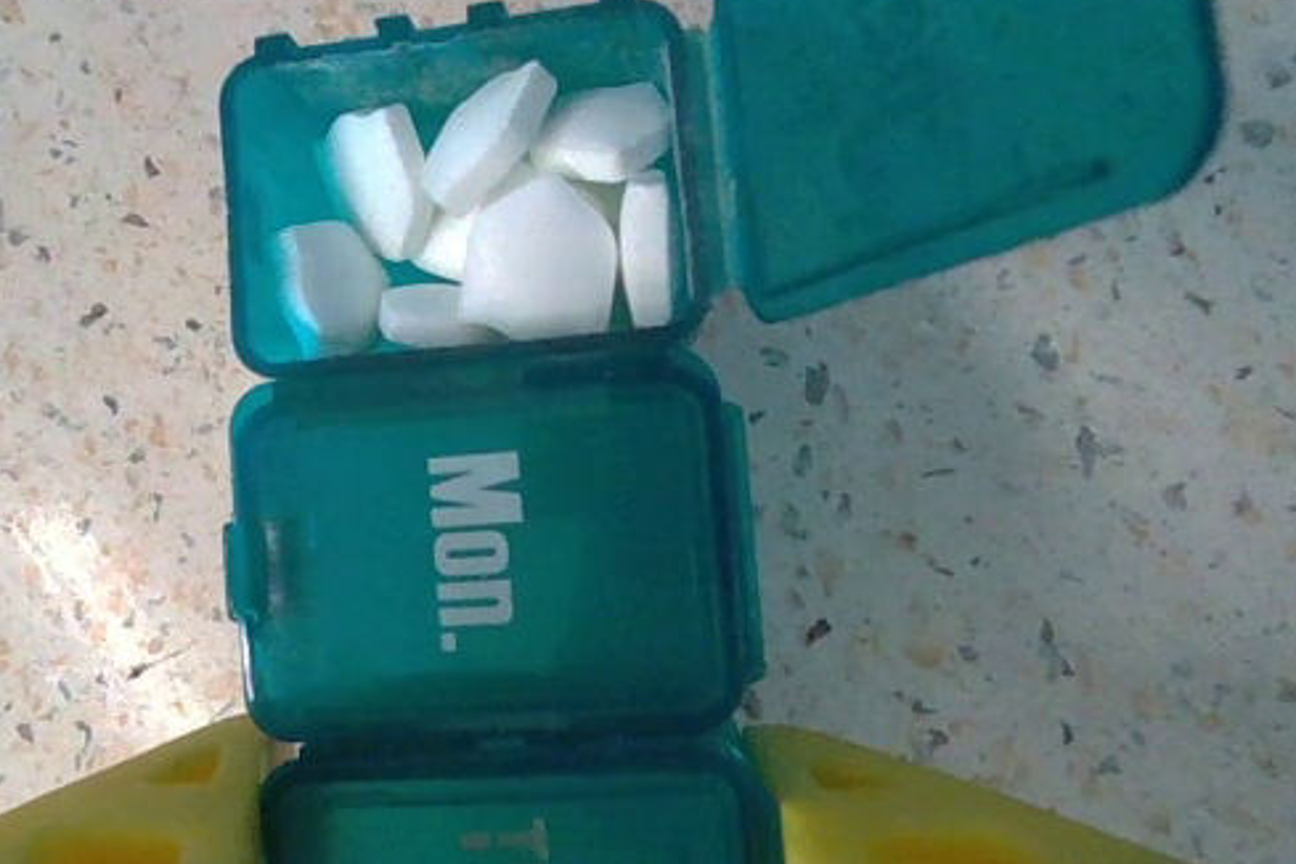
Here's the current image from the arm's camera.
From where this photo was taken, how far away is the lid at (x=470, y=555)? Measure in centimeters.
7.9cm
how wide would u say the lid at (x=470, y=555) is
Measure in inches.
1.1in
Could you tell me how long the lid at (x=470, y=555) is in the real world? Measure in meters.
0.040m
